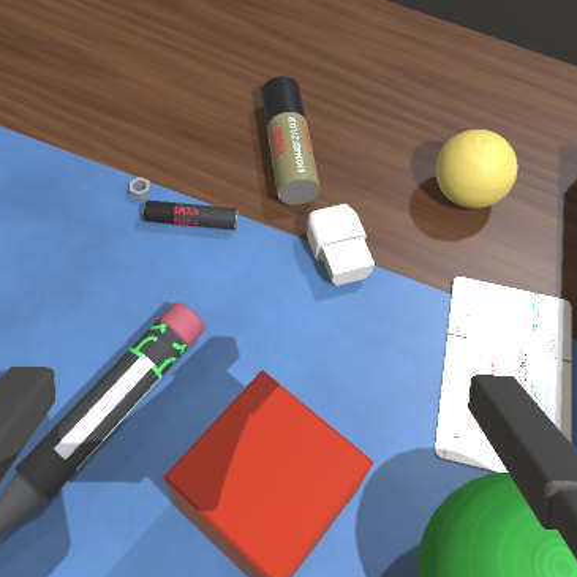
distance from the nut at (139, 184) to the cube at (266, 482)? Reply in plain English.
distance from the nut at (139, 184) to the cube at (266, 482) is roughly 173 millimetres

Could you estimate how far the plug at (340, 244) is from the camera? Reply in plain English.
The scene depth at the plug at (340, 244) is 304 millimetres.

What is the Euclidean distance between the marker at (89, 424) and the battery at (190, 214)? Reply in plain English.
The straight-line distance between the marker at (89, 424) and the battery at (190, 214) is 108 millimetres.

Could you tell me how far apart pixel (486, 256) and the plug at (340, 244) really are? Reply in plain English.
The segment joining pixel (486, 256) and the plug at (340, 244) has a length of 74 millimetres.

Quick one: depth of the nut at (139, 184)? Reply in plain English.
By my estimate, the nut at (139, 184) is 329 millimetres from the camera.

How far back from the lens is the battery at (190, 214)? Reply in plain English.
The camera sees the battery at (190, 214) at a depth of 313 millimetres.

